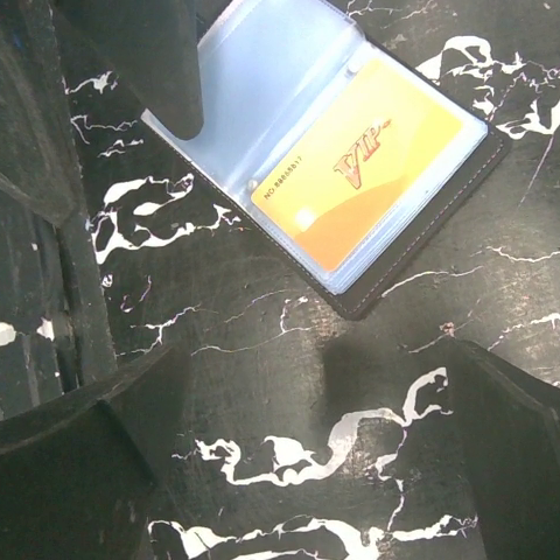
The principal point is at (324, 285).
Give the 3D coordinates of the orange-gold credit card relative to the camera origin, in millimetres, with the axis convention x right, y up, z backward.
(23, 64, -222)
